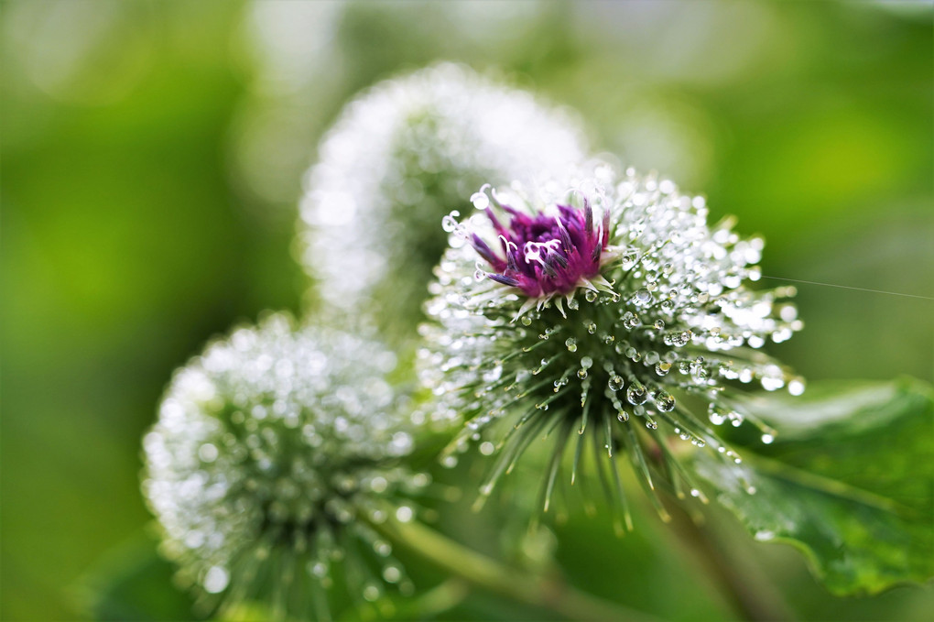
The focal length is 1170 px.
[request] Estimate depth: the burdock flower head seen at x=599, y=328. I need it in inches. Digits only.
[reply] 4
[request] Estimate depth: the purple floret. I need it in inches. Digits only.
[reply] 4
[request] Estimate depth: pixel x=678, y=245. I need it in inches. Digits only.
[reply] 4
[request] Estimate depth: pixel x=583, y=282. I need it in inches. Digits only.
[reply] 4
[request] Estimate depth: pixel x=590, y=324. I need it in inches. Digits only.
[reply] 4
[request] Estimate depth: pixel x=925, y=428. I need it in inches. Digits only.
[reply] 4
